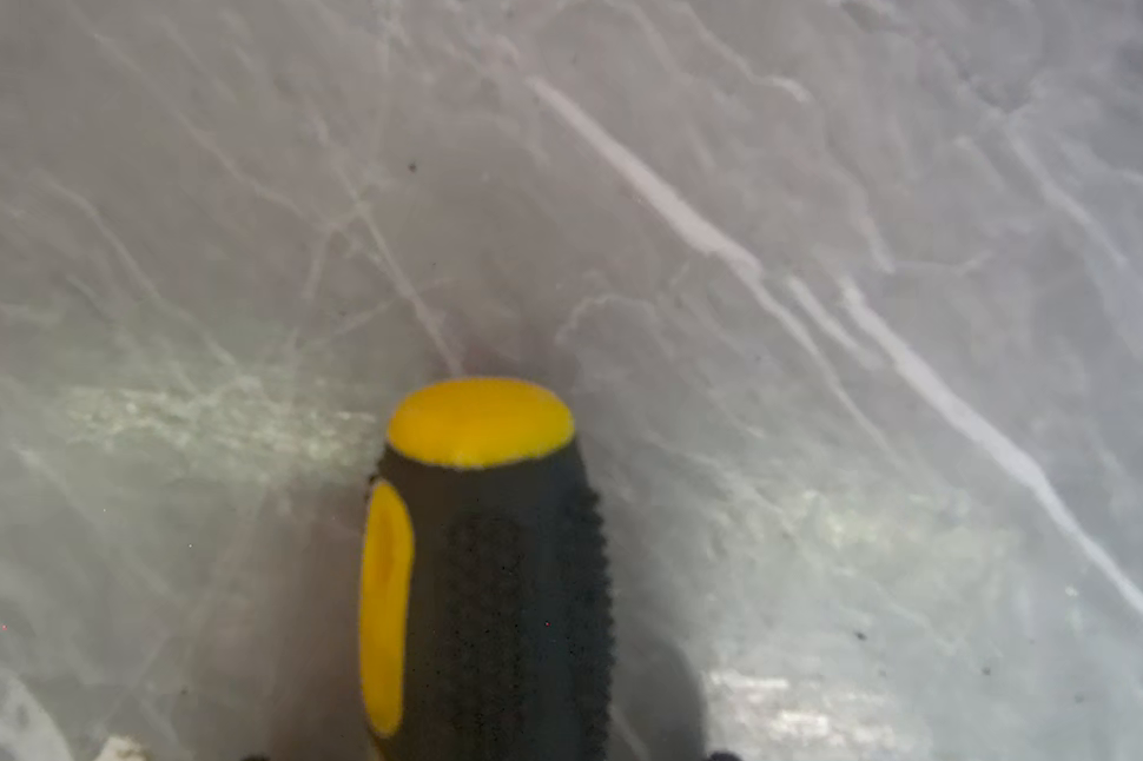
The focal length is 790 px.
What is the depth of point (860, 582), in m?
0.097
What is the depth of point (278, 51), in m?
0.087
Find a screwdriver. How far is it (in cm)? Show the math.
Location: (483, 543)
Endpoints: (369, 724), (606, 724)
Span in pixels = 606 - 369 = 237 px
Actual span: about 2.2 cm
Distance = focal length * actual span / span in pixels = 790 * 2.2 / 237 = 7.3 cm
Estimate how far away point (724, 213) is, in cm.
9.0
